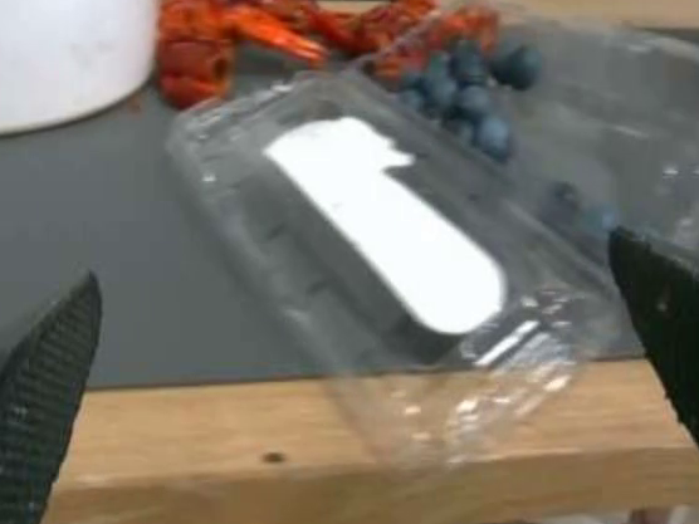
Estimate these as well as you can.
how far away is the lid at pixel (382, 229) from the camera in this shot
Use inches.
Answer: The depth is 9.2in.
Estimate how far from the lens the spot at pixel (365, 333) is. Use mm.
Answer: That's 216mm.
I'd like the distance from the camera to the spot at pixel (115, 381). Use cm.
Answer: Maybe 19.3cm.
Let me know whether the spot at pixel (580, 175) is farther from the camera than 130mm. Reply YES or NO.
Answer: YES.
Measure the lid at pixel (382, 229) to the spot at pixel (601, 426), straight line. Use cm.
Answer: About 8.9cm, straight-line.
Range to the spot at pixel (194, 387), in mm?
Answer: It's roughly 196mm from the lens.
